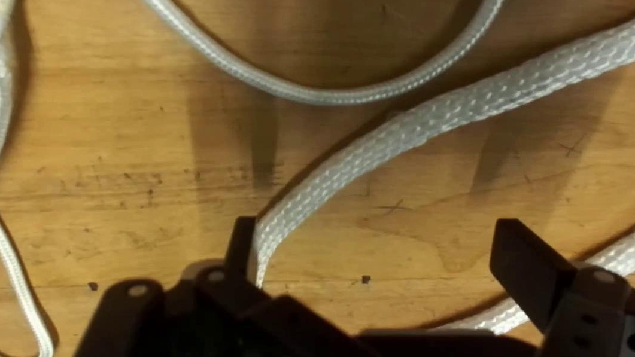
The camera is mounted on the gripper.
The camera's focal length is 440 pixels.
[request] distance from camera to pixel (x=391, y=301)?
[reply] 24 centimeters, roughly.
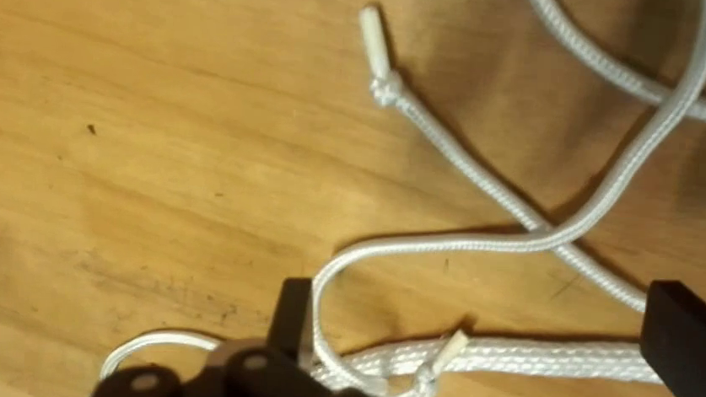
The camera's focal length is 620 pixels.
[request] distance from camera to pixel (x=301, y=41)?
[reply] 21 centimeters, roughly.
